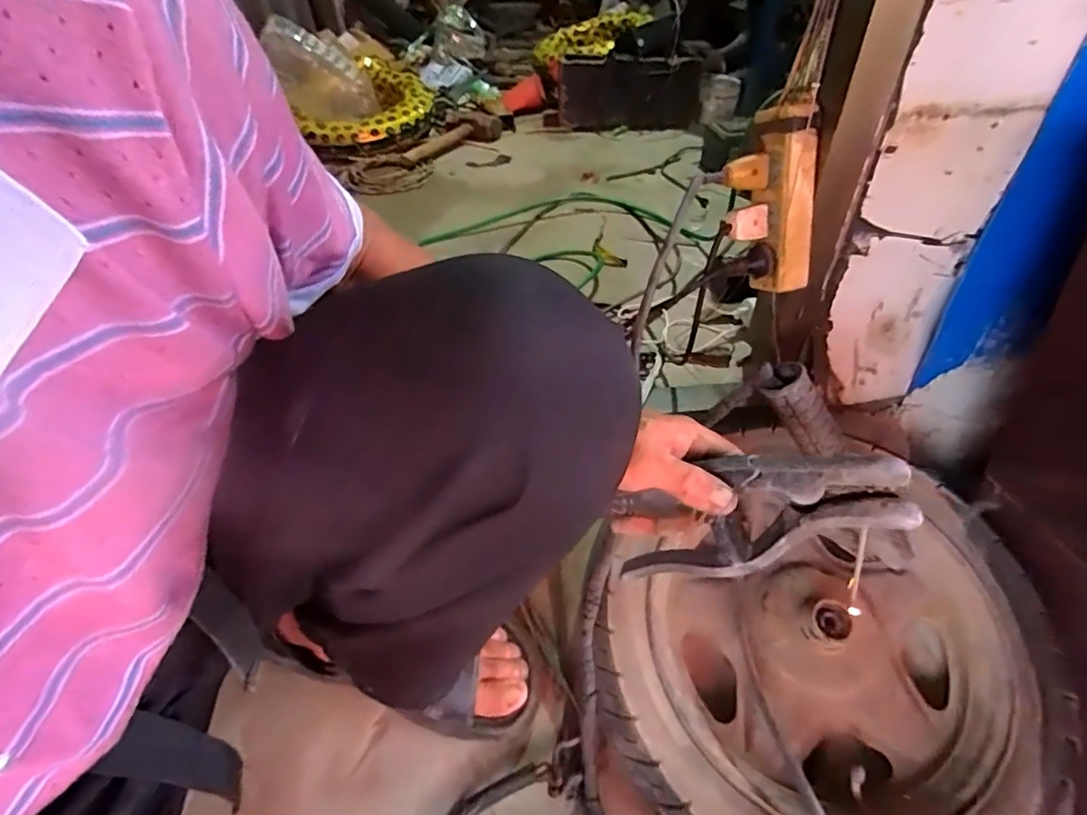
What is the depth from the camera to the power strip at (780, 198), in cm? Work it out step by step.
Opposite edges: (786, 104), (780, 293)
Actual span parallel to the image plane: about 19.0 cm
Apparent span = sqrt((786 - 780)^2 + (293 - 104)^2) = 189 px
Focal length: about 560 px
Depth = focal length * actual span / apparent span = 560 * 19.0 / 189 = 56.3 cm
